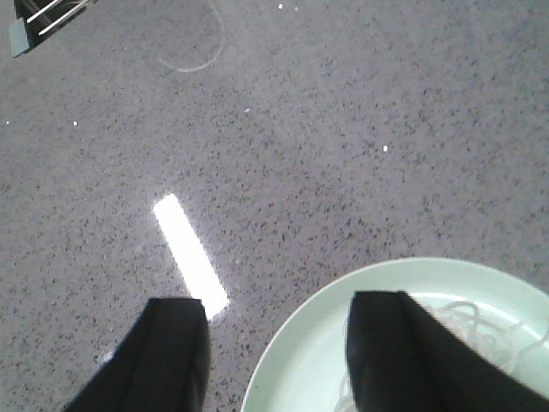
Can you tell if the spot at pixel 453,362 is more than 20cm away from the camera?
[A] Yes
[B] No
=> B
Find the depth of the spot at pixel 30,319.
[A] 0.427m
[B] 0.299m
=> A
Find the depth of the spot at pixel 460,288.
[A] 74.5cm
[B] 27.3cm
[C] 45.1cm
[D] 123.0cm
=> B
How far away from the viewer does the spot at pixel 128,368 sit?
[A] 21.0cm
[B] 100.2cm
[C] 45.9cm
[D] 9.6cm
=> D
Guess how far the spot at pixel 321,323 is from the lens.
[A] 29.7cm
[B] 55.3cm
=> A
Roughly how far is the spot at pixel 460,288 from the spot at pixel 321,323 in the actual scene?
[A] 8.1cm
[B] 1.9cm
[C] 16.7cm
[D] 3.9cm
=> A
